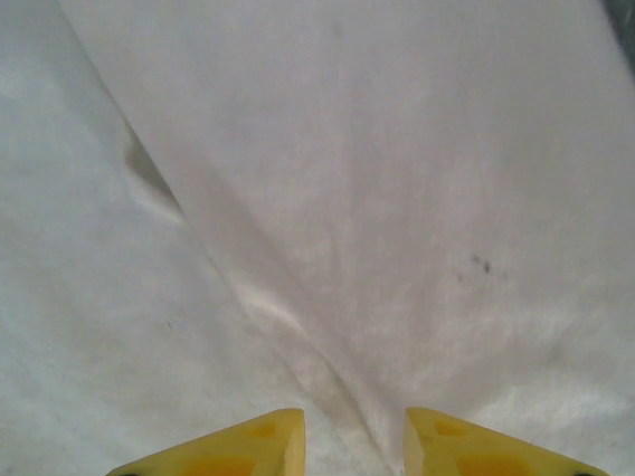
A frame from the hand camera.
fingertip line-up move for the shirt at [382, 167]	right by 1 cm / up by 4 cm
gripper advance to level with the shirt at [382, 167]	5 cm
